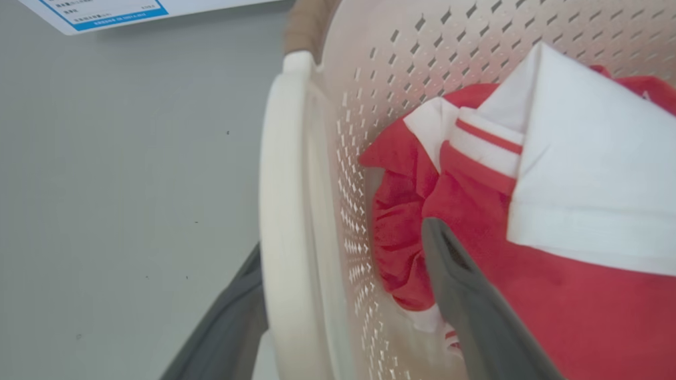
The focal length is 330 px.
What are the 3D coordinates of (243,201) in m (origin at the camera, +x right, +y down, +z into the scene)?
(-0.068, 0.008, 0.246)

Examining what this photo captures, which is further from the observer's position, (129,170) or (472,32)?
(129,170)

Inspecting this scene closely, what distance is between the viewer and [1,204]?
0.252 m

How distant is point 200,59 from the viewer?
268 millimetres

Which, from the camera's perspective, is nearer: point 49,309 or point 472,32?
point 472,32

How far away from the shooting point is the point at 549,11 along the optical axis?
174 millimetres

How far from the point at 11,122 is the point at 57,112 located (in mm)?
38

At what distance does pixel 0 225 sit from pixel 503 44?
1.186ft

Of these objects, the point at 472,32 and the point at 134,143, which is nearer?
the point at 472,32

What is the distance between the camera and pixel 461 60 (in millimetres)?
177

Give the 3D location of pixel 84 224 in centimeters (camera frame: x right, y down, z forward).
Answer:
(-18.2, 2.5, 24.6)

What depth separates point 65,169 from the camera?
0.839 feet

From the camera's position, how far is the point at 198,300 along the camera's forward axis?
229 mm

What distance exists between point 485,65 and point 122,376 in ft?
0.978

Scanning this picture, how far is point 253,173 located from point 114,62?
144 mm

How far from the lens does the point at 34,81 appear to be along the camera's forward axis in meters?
0.273

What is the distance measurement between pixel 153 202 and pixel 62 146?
0.086 m

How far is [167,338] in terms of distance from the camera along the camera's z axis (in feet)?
0.734

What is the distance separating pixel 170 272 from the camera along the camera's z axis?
23.6cm

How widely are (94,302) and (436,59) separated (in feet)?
0.889

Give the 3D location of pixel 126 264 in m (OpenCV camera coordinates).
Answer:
(-0.148, 0.052, 0.238)
